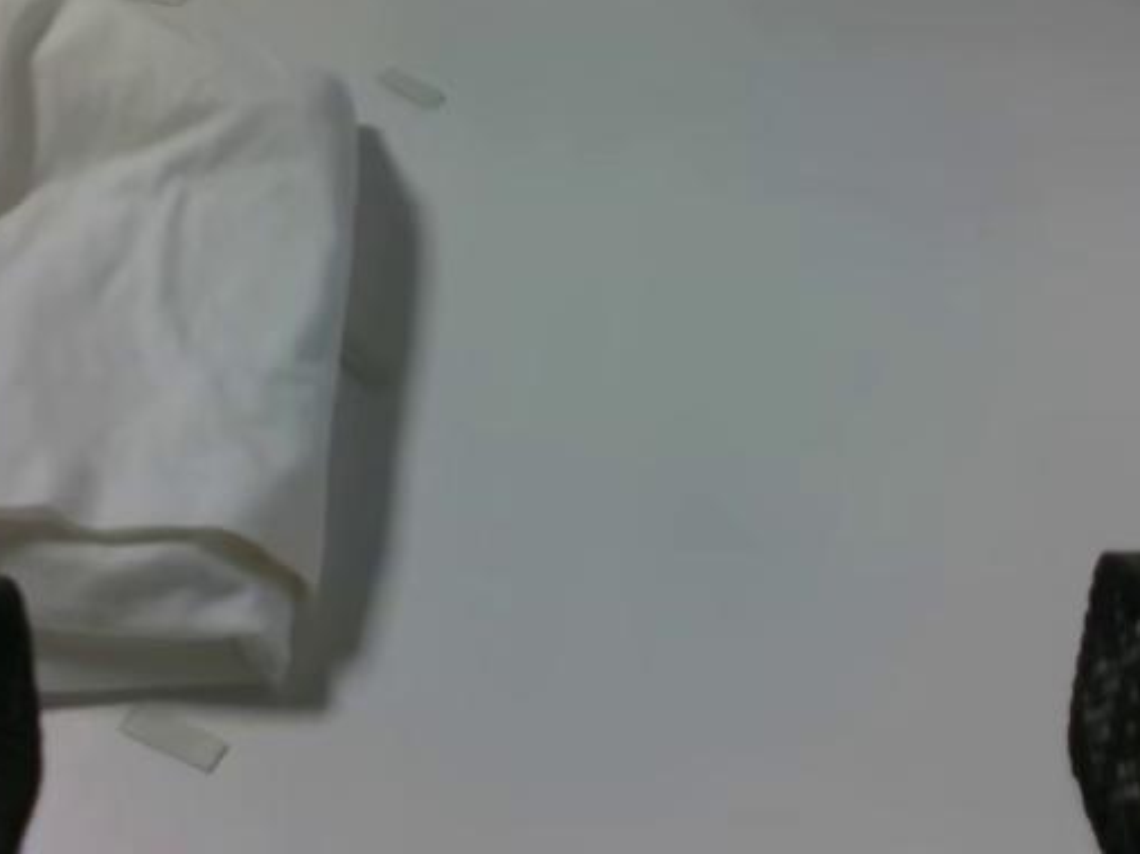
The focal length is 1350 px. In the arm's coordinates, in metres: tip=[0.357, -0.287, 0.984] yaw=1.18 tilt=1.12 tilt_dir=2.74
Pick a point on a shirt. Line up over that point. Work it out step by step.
Shirt: pixel (86, 291)
Where the gripper would land: below the image
Offset right in the image ≈ -0.119 m
Offset up in the image ≈ 0.210 m
Image right, in the arm's axes = (cos(yaw), sin(yaw)) = (cos(1.18), sin(1.18)) = (0.381, 0.925)
Image up, in the arm's axes = (-sin(yaw), cos(yaw)) = (-0.925, 0.381)
Move = offset right × image right + offset up × image up = -0.119 × (0.381, 0.925) + 0.210 × (-0.925, 0.381) = (-0.240, -0.030) m
Goal = tip + move = (0.357, -0.287) + (-0.240, -0.030) = (0.117, -0.317) m
Distance to move = √((-0.240)² + (-0.030)²) = 0.242 m
Lined up before moving (within 0.02 m)? 0.242 ≥ 0.02, so no
